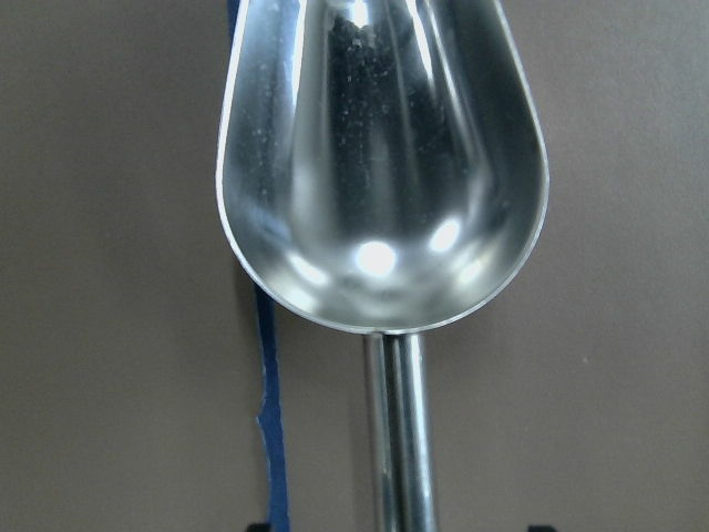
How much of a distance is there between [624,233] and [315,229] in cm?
12.2

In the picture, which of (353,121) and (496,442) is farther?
(496,442)

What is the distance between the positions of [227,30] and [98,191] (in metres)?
0.08

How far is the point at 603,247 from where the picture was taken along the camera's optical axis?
0.20 meters

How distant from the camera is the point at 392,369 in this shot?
0.19 m

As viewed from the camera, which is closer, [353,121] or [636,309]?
[353,121]

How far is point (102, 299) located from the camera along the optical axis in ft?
0.65

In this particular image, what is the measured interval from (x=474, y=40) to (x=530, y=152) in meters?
0.04

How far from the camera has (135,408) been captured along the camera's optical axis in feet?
0.65

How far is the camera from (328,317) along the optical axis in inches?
6.10

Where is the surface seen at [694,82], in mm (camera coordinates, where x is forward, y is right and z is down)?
(195, 130, -70)

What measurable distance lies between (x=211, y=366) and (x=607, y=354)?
0.15 meters

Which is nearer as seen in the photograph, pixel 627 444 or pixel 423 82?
pixel 423 82

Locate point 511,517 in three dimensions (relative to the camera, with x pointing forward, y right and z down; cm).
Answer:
(20.1, 6.1, 9.9)

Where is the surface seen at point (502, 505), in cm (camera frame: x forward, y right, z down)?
(20.0, 5.7, 9.5)

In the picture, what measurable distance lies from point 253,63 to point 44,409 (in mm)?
154

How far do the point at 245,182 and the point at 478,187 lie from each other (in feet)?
0.24

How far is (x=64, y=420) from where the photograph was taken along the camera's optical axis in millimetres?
198

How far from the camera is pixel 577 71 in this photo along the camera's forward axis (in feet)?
0.64

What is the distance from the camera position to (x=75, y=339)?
197mm

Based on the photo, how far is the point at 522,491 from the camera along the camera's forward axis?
0.657 feet
